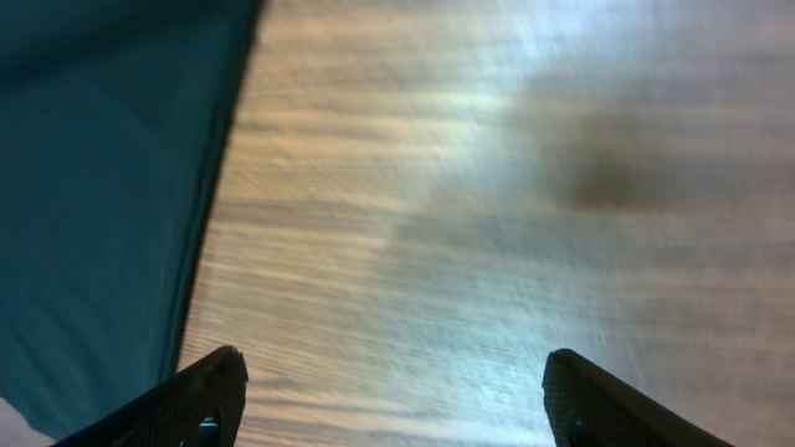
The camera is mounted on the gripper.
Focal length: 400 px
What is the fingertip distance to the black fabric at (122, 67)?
19.0 centimetres

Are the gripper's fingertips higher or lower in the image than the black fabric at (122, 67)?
lower

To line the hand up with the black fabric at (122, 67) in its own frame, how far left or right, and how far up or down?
12.8 centimetres to the left and 5.9 centimetres up

